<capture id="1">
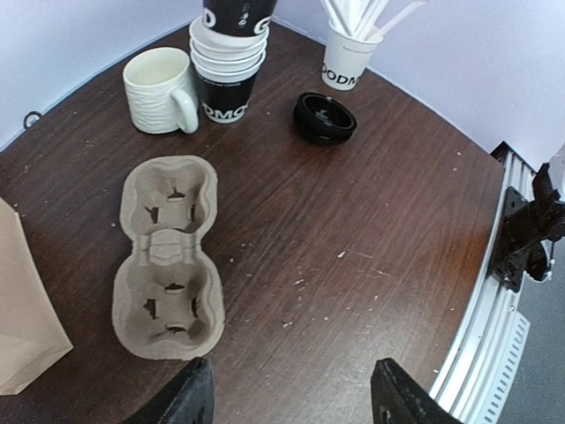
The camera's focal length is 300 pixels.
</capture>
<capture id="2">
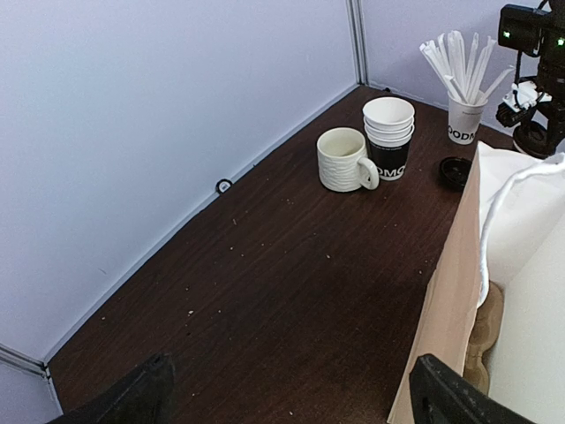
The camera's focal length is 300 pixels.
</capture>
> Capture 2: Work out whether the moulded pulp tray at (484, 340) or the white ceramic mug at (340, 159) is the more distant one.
the white ceramic mug
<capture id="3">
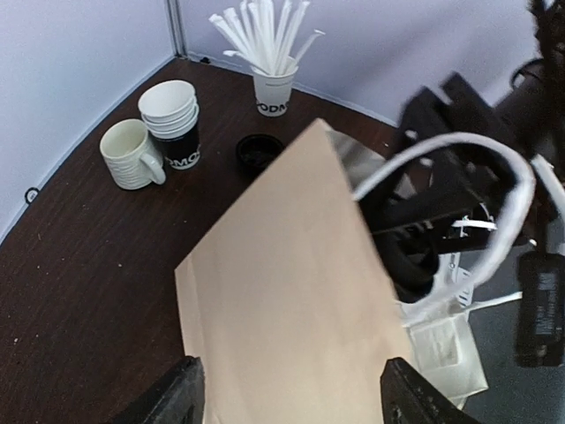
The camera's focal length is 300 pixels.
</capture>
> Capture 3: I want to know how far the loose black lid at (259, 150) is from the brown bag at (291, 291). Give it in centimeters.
39.4 centimeters
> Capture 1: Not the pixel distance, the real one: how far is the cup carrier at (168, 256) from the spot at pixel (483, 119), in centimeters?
61.4 centimeters
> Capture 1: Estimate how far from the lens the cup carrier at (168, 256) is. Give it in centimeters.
26.5 centimeters
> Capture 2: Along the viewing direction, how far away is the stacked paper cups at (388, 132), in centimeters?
45.3 centimeters
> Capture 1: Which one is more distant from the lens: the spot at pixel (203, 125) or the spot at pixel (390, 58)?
the spot at pixel (390, 58)
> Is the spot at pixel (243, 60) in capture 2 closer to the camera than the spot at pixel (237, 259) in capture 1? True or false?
false
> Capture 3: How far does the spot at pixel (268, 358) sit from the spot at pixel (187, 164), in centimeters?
40.3 centimeters
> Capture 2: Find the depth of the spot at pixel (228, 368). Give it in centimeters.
39.9 centimeters
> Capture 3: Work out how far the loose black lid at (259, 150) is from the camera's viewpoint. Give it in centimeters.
53.3 centimeters
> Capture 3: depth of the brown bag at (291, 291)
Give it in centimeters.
18.4 centimeters
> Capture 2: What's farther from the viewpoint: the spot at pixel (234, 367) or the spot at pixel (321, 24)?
the spot at pixel (321, 24)
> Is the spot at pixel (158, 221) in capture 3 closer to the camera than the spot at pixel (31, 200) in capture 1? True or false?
false
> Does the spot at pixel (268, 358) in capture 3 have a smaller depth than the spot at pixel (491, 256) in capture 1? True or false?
true
